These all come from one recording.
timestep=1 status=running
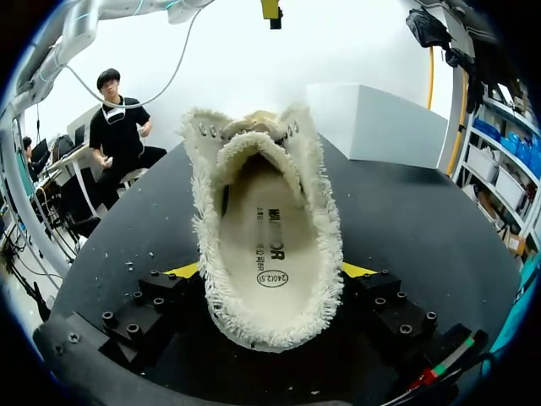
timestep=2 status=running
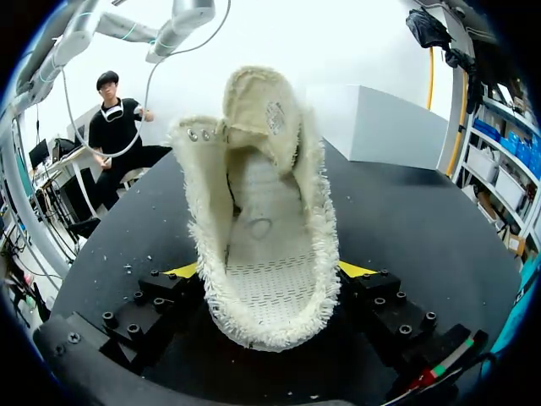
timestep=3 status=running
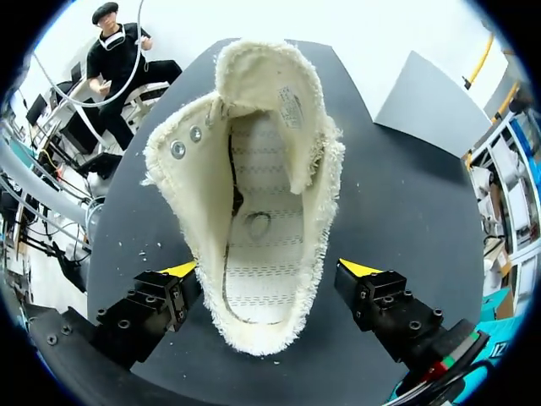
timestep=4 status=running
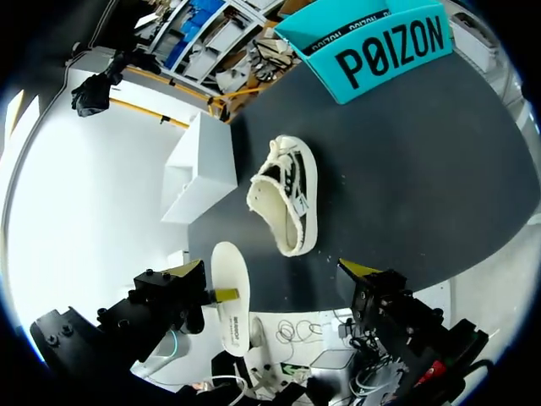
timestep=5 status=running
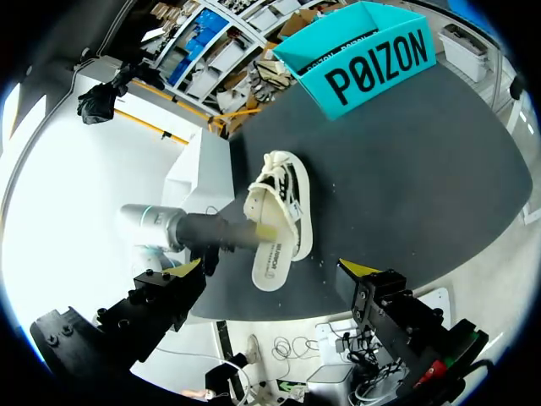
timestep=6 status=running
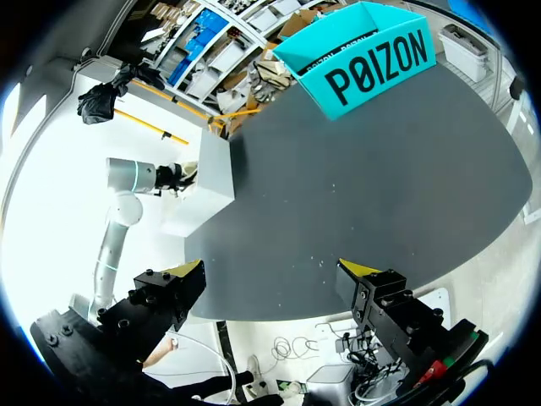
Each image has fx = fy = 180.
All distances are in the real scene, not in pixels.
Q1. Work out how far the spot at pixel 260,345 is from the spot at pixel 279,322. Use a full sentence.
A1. distance from the spot at pixel 260,345 to the spot at pixel 279,322 is roughly 36.4 centimeters

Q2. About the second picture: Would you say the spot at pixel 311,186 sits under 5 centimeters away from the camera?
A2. no

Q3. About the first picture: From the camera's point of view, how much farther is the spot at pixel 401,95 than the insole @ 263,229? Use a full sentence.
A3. The depth offset of the spot at pixel 401,95 relative to the insole @ 263,229 is 103.9 centimeters.

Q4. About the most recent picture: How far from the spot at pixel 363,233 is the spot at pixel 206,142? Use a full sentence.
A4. Between the spot at pixel 206,142 and the spot at pixel 363,233, the distance is 56.9 centimeters.

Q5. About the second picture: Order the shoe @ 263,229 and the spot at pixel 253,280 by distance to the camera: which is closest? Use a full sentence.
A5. Out of the shoe @ 263,229 and the spot at pixel 253,280, closest to the camera is the spot at pixel 253,280.

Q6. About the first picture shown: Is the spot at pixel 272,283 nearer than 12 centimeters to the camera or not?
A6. yes

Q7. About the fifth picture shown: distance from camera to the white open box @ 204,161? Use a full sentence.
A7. The white open box @ 204,161 sits 53.5 centimeters from the camera.

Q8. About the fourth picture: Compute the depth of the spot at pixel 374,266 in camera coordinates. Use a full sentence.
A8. Looking through the camera, the spot at pixel 374,266 is about 25.7 centimeters away.

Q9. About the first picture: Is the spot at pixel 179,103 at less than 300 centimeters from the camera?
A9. yes

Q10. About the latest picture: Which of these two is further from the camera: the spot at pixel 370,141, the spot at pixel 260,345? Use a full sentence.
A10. Of the spot at pixel 370,141 and the spot at pixel 260,345, the one with the larger depth is the spot at pixel 260,345.

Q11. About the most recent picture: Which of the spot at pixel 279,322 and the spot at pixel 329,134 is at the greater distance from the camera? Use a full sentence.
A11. Ranking the spot at pixel 279,322 and the spot at pixel 329,134 by depth, the farther comes out as the spot at pixel 279,322.

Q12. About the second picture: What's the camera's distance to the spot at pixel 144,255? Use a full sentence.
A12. Judging by eye, the spot at pixel 144,255 is 12.3 centimeters from the camera.

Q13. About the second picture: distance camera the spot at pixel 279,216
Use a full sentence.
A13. Judging by eye, the spot at pixel 279,216 is 15.1 centimeters from the camera.

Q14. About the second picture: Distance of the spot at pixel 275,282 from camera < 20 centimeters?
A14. yes

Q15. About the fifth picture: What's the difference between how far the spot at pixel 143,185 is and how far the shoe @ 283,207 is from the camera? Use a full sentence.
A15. The depth of the spot at pixel 143,185 minus the depth of the shoe @ 283,207 comes out to 112.4 centimeters.

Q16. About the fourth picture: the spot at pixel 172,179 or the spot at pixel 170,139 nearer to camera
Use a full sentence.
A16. Checking the spot at pixel 172,179 against the spot at pixel 170,139, the one with less depth is the spot at pixel 172,179.

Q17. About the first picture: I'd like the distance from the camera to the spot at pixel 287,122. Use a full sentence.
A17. The distance from the camera to the spot at pixel 287,122 comes out to 13.0 centimeters.

